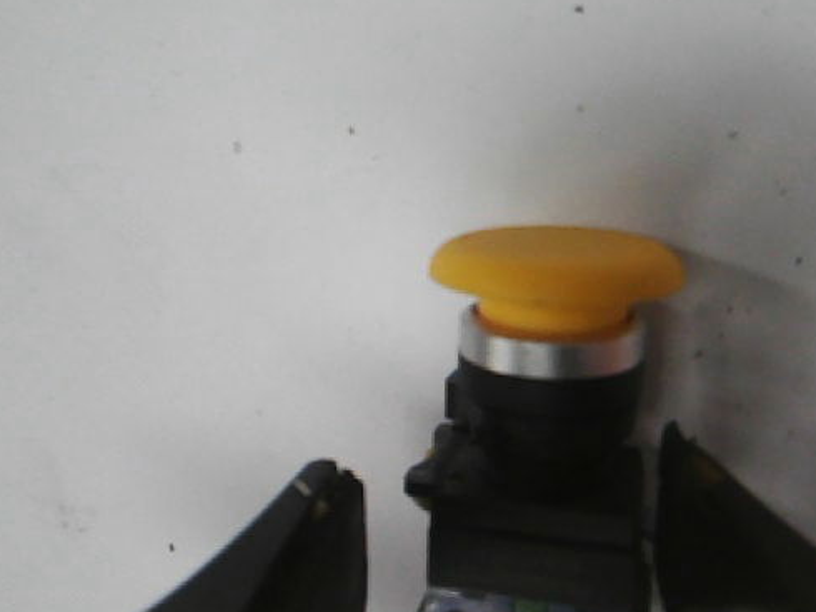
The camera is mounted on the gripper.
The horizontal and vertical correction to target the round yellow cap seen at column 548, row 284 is 5 mm right and 35 mm up.
